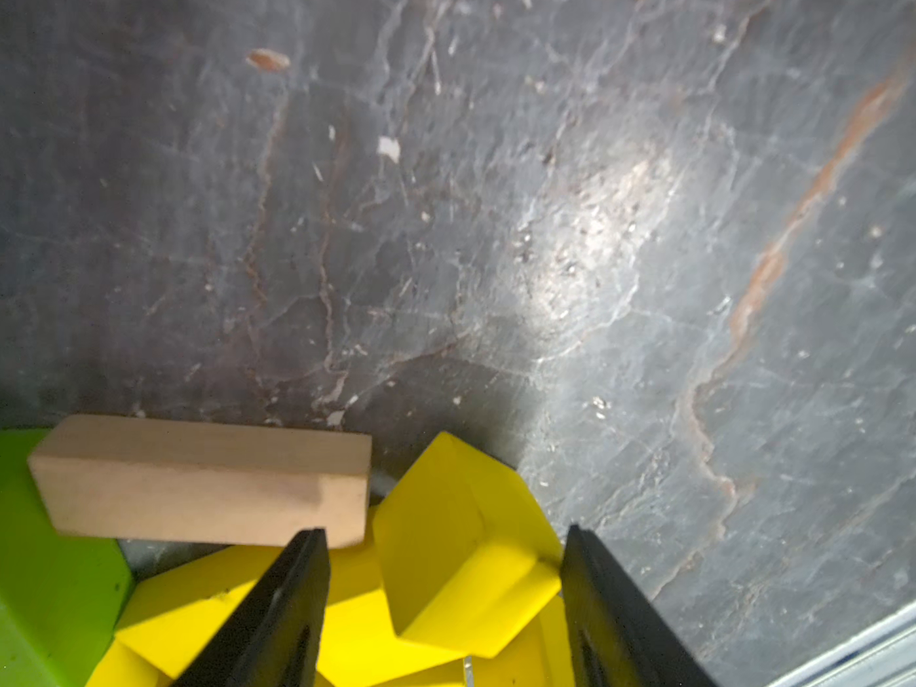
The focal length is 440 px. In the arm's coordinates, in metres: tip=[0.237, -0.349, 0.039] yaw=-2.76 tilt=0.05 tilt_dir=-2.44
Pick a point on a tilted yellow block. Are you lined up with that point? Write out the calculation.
Tilted yellow block: at (458, 541)
Going straight down, the gripper lands at: (441, 557)
Error right in the image ≈ 0.004 m
Error up in the image ≈ 0.008 m
Image right, in the arm's axes = (cos(yaw), sin(yaw)) = (cos(-2.76), sin(-2.76)) = (-0.928, -0.372)
Image up, in the arm's axes = (-sin(yaw), cos(yaw)) = (0.372, -0.928)
Move = error right · image right + error up · image up = 0.004 · (-0.928, -0.372) + 0.008 · (0.372, -0.928) = (-0.001, -0.009) m
Target = tip + move = (0.237, -0.349) + (-0.001, -0.009) = (0.236, -0.358) m
Length of the move = √((-0.001)² + (-0.009)²) = 0.009 m
Lined up (within 0.02 m)? 0.009 < 0.02, so yes
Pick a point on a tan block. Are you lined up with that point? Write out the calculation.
Tan block: at (202, 477)
Going straight down, the gripper lands at: (441, 557)
Error right in the image ≈ -0.052 m
Error up in the image ≈ 0.013 m
Image right, in the arm's axes = (cos(yaw), sin(yaw)) = (cos(-2.76), sin(-2.76)) = (-0.928, -0.372)
Image up, in the arm's axes = (-sin(yaw), cos(yaw)) = (0.372, -0.928)
Move = error right · image right + error up · image up = -0.052 · (-0.928, -0.372) + 0.013 · (0.372, -0.928) = (0.053, 0.007) m
Target = tip + move = (0.237, -0.349) + (0.053, 0.007) = (0.290, -0.342) m
Length of the move = √(0.053² + 0.007²) = 0.053 m
Lined up (within 0.02 m)? 0.053 ≥ 0.02, so no
